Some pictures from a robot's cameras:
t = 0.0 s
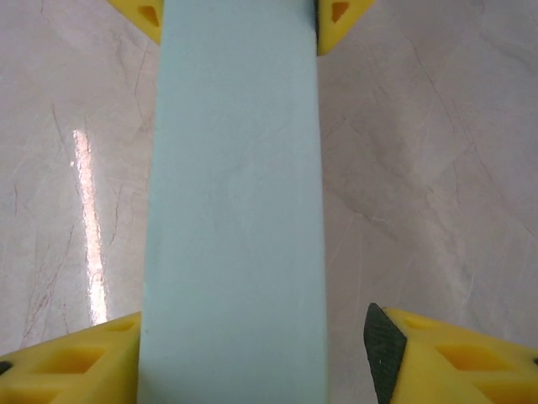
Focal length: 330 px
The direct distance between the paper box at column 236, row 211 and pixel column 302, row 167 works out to 2 cm.
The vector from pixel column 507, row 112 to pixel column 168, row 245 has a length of 22 cm.
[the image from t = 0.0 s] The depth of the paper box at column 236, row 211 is 8 cm.
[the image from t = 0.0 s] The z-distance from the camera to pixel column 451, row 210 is 18 cm.
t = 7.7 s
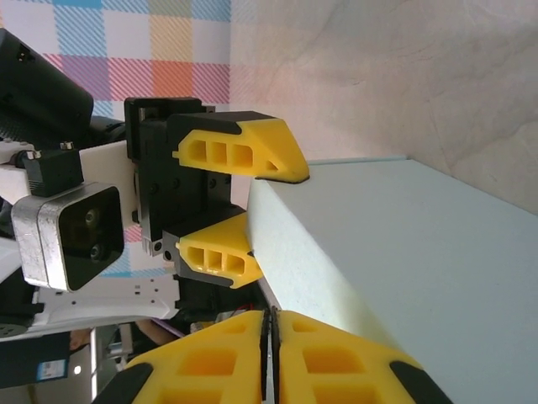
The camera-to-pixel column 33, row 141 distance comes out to 20 cm.
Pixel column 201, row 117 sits 16 cm from the camera.
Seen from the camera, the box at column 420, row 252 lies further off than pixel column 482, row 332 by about 3 cm.
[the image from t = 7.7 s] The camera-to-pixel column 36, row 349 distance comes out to 101 cm.
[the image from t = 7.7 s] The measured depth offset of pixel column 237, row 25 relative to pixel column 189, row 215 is 41 cm.
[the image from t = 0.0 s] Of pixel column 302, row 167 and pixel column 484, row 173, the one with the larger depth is pixel column 484, row 173.
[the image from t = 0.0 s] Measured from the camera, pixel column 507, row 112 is 20 cm away.
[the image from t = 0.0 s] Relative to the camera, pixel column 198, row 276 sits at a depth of 7 cm.
